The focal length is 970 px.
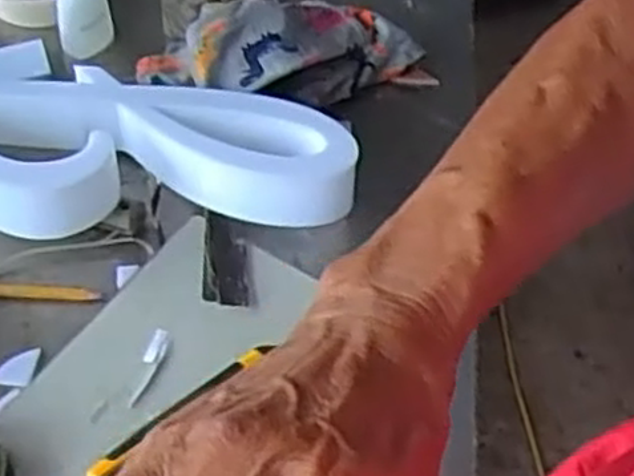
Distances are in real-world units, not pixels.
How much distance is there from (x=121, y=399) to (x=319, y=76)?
289 mm

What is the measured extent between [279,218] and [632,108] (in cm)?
29.6

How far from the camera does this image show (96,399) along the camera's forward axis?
0.564 metres

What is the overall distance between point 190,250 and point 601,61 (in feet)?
1.094

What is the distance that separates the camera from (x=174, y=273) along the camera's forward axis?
0.622m

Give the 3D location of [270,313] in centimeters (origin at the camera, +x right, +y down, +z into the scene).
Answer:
(-2.9, 4.7, 61.0)

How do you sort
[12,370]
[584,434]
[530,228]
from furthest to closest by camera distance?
[584,434]
[12,370]
[530,228]

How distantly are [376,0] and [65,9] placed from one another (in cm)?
26.7

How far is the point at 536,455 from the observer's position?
1.385 m

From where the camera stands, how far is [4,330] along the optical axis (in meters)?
0.600

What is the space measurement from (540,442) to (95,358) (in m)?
0.960

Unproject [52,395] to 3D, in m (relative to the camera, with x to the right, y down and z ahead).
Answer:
(-0.158, 0.094, 0.570)

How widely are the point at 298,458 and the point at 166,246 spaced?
1.342 feet

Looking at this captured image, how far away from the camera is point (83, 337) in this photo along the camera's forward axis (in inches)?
23.40

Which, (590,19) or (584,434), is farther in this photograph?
(584,434)

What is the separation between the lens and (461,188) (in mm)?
339

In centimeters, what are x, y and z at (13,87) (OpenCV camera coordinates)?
(-21.3, -10.6, 67.0)

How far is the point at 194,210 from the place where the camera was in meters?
0.658

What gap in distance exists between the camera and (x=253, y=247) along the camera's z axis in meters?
0.641

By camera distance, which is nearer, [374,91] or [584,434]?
[374,91]

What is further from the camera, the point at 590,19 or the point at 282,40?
the point at 282,40

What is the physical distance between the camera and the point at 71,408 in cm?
56.3

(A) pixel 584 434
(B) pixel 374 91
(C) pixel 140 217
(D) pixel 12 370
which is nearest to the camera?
(D) pixel 12 370
